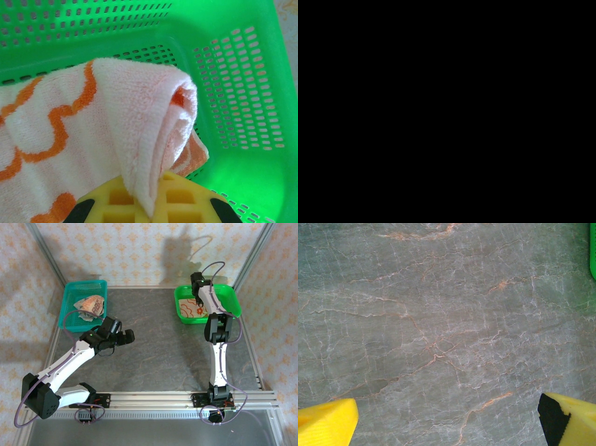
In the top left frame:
how about point 230,61, is it farther than 8.4 cm from the camera
Write 1 for yes and 0 for no. 1
Distance of point 77,148 from the lens? 12.7 cm.
Tell me how far into the scene point 265,157 sits, measured from the camera. 19.9 cm.
Measure how far point 176,41 and point 230,61 are from each other. 6.6 cm.
Estimate the distance from the camera to point 176,41. 21.6 cm.
